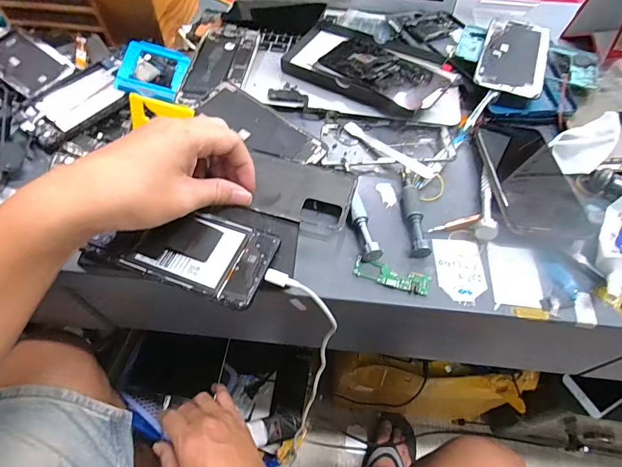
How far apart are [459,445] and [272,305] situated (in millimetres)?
420

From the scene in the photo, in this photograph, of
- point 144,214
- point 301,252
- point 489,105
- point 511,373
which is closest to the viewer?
point 144,214

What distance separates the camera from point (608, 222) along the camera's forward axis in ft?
1.12

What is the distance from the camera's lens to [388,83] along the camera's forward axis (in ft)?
1.38

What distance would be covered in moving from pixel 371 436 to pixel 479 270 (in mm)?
734

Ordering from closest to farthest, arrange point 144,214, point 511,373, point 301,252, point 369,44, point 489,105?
point 144,214 → point 301,252 → point 489,105 → point 369,44 → point 511,373

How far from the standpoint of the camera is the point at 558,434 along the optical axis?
762 mm

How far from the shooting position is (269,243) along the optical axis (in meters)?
0.31

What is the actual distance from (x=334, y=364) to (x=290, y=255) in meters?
0.52

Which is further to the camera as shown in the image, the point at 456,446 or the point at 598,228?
the point at 456,446

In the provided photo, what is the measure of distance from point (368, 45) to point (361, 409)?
2.698 ft

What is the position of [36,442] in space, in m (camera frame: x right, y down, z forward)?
(-0.309, 0.236, 0.419)

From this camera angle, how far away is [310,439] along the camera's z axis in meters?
0.86

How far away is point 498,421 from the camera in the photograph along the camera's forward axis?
32.43 inches

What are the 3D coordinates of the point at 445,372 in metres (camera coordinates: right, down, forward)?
(0.261, 0.269, 0.721)

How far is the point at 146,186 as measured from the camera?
26.0cm

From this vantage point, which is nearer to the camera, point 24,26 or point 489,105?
point 489,105

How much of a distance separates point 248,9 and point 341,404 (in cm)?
88.3

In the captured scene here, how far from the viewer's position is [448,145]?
0.40 metres

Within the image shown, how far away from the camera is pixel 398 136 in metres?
0.42

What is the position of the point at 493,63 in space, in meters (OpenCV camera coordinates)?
(0.217, -0.201, 0.441)

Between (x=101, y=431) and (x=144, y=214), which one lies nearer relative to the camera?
(x=144, y=214)

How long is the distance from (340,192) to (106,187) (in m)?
0.19
